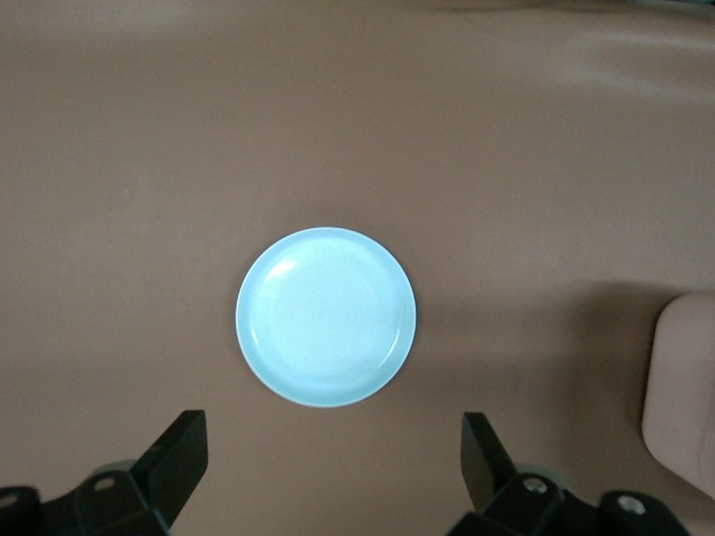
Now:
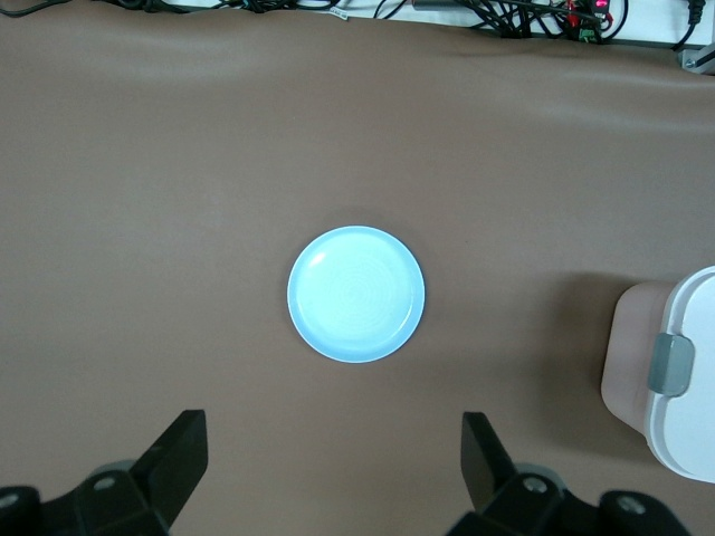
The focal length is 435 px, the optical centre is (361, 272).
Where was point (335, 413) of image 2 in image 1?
[303, 472]
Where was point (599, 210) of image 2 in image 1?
[631, 203]
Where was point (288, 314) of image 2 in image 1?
[238, 344]
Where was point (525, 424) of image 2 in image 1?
hidden
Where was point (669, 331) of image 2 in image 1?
out of view
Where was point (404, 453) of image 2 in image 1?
[394, 521]
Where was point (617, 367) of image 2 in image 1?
[666, 404]
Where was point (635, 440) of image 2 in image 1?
[686, 494]
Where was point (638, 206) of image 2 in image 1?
[679, 197]
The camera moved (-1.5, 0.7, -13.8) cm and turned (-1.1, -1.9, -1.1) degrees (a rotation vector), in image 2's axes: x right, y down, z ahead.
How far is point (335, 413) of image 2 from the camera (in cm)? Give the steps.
In image 1: (303, 472)
Lens distortion: small
Corrected for the turn = (303, 472) rotated by (1.1, 1.9, 1.1) degrees = (314, 460)
Parallax in y = 460 - 413 = 47 px
Pixels from centre = 460 - 272 = 188 px
Depth = (focal length × move down - pixels from centre × move ahead) / parallax = (435 × 0.7 - 188 × (-13.8)) / 47 = (304.5 - (-2594.4)) / 47 = 2898.9 / 47 = 61.7 cm
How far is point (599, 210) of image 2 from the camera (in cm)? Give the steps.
In image 1: (631, 203)
Lens distortion: small
Corrected for the turn = (631, 203) rotated by (1.1, 1.9, 1.1) degrees = (654, 198)
Parallax in x = 654 - 599 = 55 px
Pixels from centre = 654 - 361 = 293 px
Depth = (focal length × move right - pixels from centre × move ahead) / parallax = (435 × (-1.5) - 293 × (-13.8)) / 55 = (-652.5 - (-4043.4)) / 55 = 3390.9 / 55 = 61.7 cm
